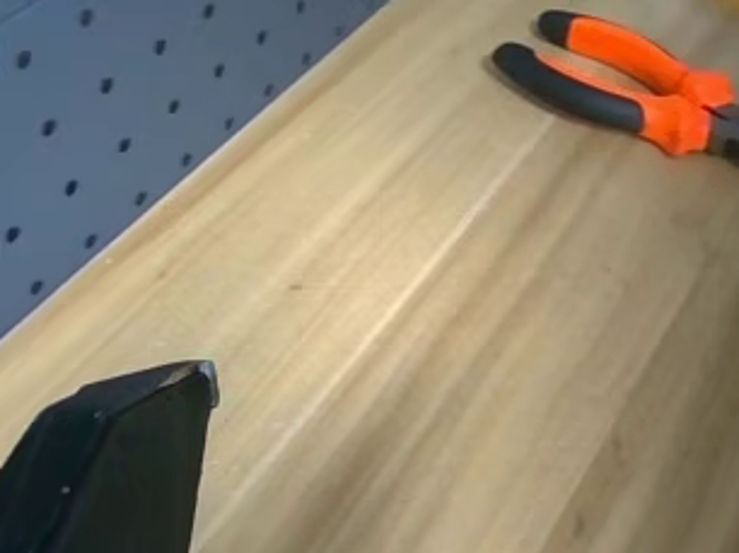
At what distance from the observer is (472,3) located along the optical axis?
428 millimetres

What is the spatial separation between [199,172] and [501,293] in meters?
0.122

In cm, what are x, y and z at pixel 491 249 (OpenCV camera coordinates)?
(4.3, -0.9, 33.2)

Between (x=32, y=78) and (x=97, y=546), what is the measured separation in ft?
0.752

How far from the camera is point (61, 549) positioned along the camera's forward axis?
0.227 ft

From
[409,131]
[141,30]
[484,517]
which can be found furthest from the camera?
[409,131]

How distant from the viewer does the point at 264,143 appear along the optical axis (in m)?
0.368

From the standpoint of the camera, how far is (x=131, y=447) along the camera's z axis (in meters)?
0.082

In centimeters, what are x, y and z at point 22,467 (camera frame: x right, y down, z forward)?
(-2.7, 1.5, 7.6)

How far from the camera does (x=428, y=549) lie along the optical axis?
0.259m

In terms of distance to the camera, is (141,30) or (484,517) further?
(141,30)

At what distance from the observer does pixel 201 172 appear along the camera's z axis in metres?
0.359

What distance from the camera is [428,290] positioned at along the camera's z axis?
31.9 cm

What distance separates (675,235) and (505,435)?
10.7 cm

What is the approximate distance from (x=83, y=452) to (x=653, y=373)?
248 mm

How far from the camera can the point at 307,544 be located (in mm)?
261

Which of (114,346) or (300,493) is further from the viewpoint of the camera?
(114,346)

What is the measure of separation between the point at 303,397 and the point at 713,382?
12.9 centimetres

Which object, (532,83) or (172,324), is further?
(532,83)

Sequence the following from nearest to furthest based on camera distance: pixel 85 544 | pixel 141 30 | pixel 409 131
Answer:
pixel 85 544, pixel 141 30, pixel 409 131

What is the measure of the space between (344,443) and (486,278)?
79 mm

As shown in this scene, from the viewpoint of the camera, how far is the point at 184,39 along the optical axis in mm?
325

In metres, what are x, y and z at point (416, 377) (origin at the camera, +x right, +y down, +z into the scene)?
(0.015, 0.032, 0.296)
